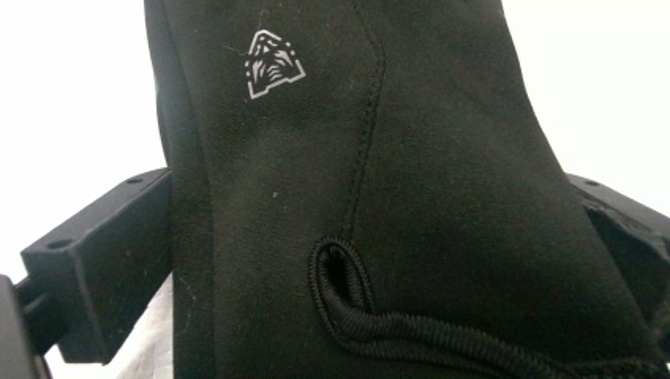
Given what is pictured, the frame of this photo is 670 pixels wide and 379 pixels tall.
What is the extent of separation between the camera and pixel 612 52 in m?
0.124

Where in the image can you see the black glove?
(356, 158)

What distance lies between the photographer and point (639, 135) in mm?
113

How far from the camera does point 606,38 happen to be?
0.125 m

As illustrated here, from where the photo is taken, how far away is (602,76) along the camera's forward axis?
0.121m

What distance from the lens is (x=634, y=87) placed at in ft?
0.392

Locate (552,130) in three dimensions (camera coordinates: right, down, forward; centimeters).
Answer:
(7.2, -2.0, 11.3)

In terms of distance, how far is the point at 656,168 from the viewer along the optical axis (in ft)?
0.359

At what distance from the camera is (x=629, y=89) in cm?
11.9

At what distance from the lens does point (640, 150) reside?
0.365 ft

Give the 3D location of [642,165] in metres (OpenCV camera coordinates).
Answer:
(0.099, -0.008, 0.110)
